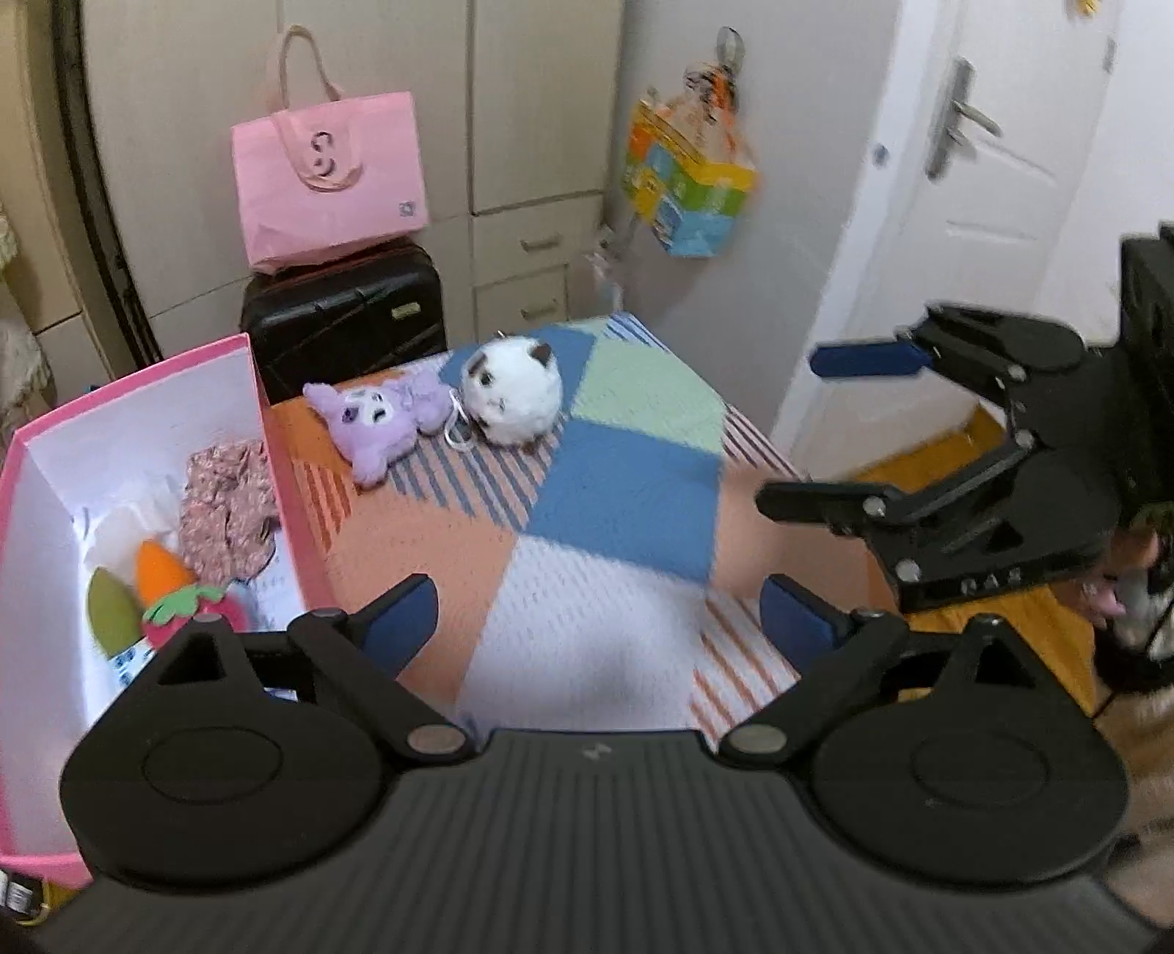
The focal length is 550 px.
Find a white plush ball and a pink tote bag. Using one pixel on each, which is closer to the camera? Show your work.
White plush ball: at (511, 382), depth ≈ 34.9 cm
Pink tote bag: at (328, 180), depth ≈ 71.5 cm
Comparison: 34.9 < 71.5
Answer: white plush ball
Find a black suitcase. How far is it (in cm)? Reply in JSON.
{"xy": [365, 312], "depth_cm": 80.3}
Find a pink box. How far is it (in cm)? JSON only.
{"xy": [193, 389], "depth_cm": 28.7}
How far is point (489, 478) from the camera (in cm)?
37.1
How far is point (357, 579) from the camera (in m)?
0.30
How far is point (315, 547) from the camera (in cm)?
31.3
